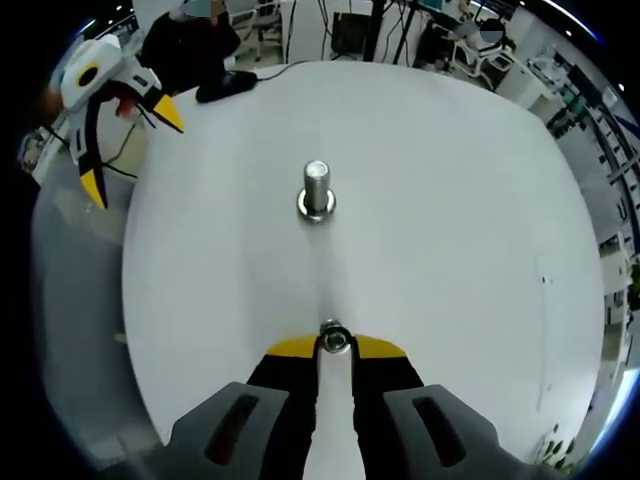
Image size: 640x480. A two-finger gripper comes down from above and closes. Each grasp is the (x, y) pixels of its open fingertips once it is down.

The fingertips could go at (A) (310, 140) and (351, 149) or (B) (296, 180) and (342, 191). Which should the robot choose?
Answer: B

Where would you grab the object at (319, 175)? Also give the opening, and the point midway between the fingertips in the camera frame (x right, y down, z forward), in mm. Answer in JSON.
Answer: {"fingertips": [[283, 200], [348, 186]], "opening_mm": 55, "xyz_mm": [-9, -42, 170]}

